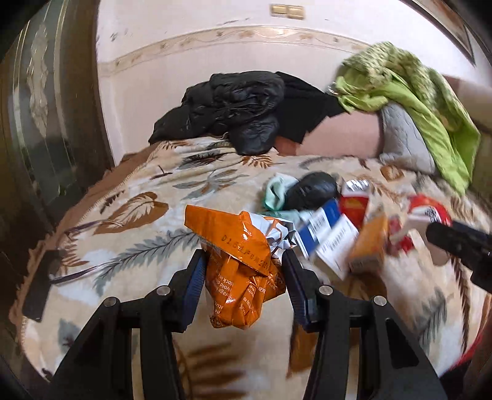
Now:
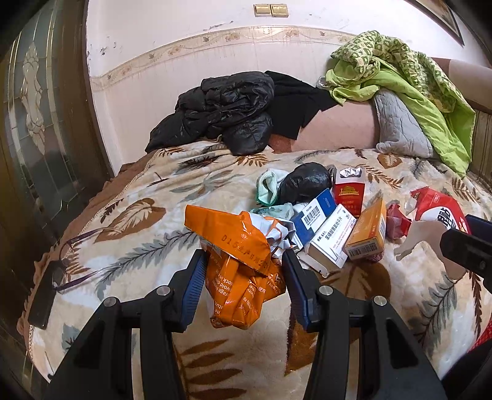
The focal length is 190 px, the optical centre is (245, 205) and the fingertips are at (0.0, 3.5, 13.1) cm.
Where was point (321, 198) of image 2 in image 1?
[327, 208]
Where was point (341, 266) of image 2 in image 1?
[343, 278]
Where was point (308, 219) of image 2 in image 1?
[314, 228]
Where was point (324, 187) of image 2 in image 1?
[331, 197]
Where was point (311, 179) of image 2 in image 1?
[320, 189]
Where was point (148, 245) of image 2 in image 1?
[150, 242]
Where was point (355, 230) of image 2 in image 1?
[358, 243]
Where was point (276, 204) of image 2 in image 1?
[282, 210]
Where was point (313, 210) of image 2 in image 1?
[319, 220]
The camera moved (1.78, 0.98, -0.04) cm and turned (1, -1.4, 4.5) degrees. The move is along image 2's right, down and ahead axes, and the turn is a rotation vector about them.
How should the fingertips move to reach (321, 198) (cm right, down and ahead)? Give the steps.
Same point in image 1: (327, 208)
Lens distortion: too large to triangulate
Estimated depth ~ 25.4 cm
Right of the camera ~ 10.8 cm
Down from the camera ~ -1.0 cm
Offset = (right, down, depth) - fingertips = (10.8, -1.0, 25.4) - (0.0, 3.5, 13.1) = (10.8, -4.5, 12.3) cm
Between the fingers? no
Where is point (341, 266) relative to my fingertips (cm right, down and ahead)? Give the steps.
Same point in image 1: (343, 278)
Lens distortion: too large to triangulate
Estimated depth ~ 19.3 cm
Right of the camera ~ 11.3 cm
Down from the camera ~ 7.2 cm
Offset = (right, down, depth) - fingertips = (11.3, 7.2, 19.3) - (0.0, 3.5, 13.1) = (11.3, 3.7, 6.2) cm
Between the fingers? no
